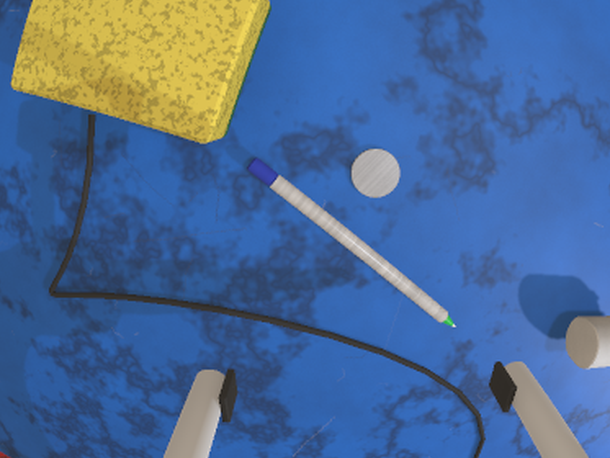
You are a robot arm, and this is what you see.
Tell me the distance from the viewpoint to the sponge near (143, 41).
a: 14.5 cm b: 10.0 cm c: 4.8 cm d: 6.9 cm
a: 14.5 cm
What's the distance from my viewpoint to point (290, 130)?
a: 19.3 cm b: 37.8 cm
a: 19.3 cm
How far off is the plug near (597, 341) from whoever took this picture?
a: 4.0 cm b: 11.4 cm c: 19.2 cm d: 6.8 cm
c: 19.2 cm
